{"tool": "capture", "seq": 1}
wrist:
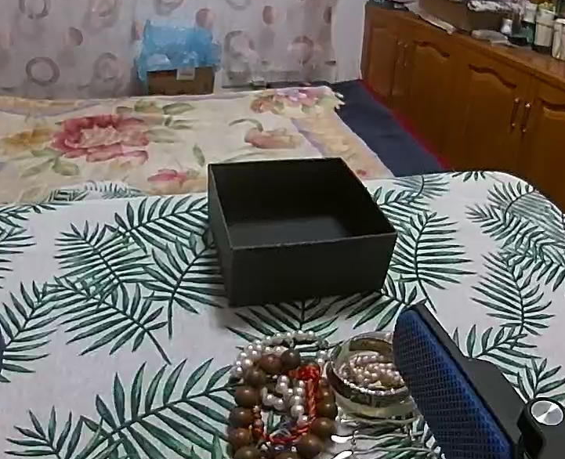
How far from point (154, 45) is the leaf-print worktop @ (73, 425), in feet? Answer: Roughly 6.7 ft.
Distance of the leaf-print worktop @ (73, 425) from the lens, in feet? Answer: Approximately 0.8 ft.
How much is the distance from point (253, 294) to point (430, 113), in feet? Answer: roughly 6.0 ft
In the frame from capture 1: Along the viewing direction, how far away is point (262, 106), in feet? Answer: 4.9 ft or so.
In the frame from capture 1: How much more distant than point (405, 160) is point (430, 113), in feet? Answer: Point (430, 113) is farther by 2.4 ft.
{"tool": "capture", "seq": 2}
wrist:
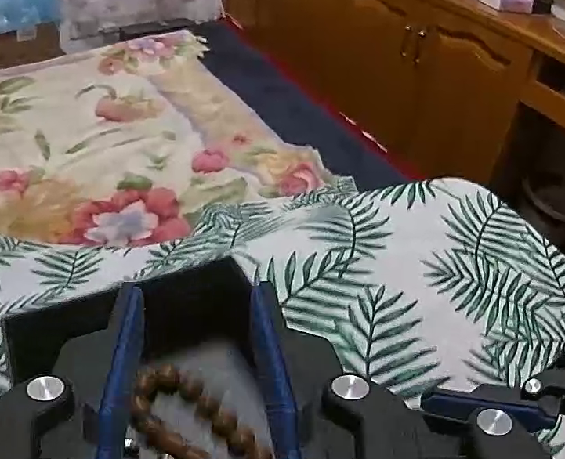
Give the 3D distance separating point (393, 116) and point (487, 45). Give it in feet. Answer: My estimate is 1.5 ft.
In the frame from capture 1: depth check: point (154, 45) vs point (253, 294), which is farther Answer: That would be point (154, 45).
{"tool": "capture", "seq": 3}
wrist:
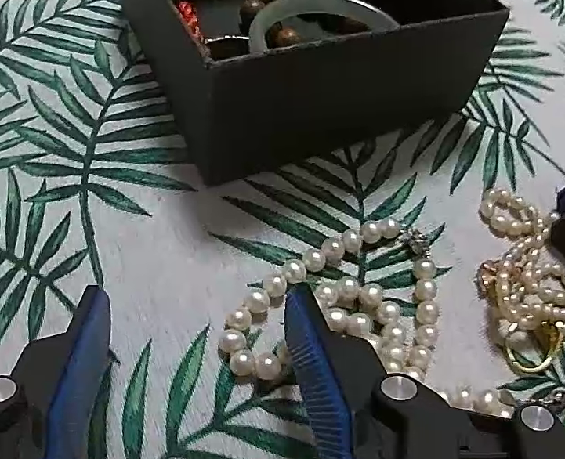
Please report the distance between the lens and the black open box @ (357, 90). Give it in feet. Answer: It's about 0.5 ft away.
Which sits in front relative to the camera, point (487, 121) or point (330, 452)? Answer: Looks like point (330, 452).
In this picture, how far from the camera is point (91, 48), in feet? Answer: It's roughly 0.7 ft from the lens.
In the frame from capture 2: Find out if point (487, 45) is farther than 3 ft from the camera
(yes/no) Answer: yes
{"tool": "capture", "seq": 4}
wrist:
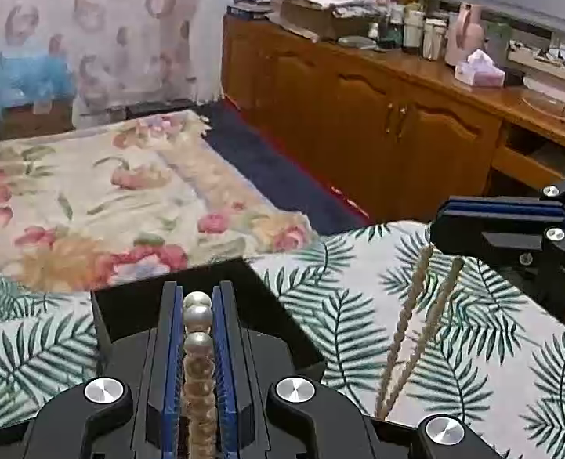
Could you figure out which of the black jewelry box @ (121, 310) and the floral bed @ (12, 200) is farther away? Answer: Looks like the floral bed.
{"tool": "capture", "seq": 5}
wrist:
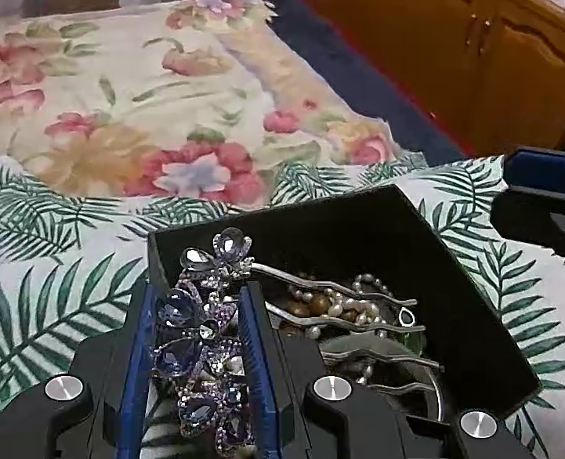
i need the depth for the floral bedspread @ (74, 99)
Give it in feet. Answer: That's 2.7 ft.
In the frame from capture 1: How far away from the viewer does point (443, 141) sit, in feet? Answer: It's roughly 6.3 ft from the lens.
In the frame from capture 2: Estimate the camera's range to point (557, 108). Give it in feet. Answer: 3.6 ft or so.
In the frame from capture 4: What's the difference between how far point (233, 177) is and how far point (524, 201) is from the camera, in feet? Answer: That's about 3.5 ft.
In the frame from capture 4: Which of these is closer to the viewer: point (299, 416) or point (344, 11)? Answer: Going with point (299, 416).
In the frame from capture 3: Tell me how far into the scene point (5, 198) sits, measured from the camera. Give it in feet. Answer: About 0.5 ft from the camera.
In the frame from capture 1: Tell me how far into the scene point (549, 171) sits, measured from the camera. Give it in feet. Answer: Around 4.7 ft.
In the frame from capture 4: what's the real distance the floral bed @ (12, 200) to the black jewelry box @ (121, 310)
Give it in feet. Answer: Around 2.8 ft, point to point.
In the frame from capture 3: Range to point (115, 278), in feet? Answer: Roughly 0.5 ft.
